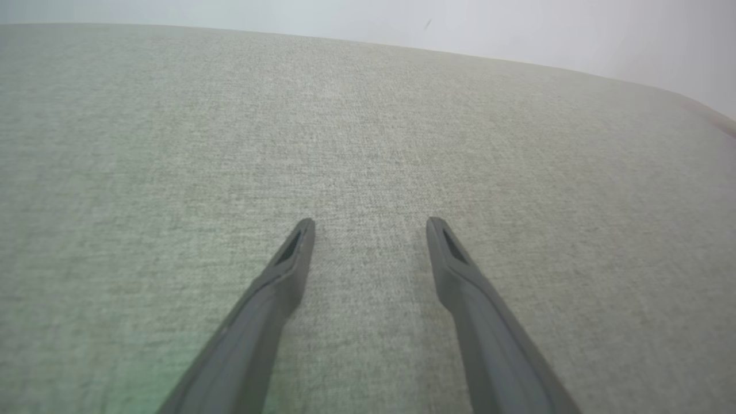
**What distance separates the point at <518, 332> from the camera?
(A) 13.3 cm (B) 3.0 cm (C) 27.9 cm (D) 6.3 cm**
D

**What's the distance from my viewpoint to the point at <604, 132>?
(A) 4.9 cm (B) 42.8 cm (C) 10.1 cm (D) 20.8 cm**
D

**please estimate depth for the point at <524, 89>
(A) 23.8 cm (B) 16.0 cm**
A

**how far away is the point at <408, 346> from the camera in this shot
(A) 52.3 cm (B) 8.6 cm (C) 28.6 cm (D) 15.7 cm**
B

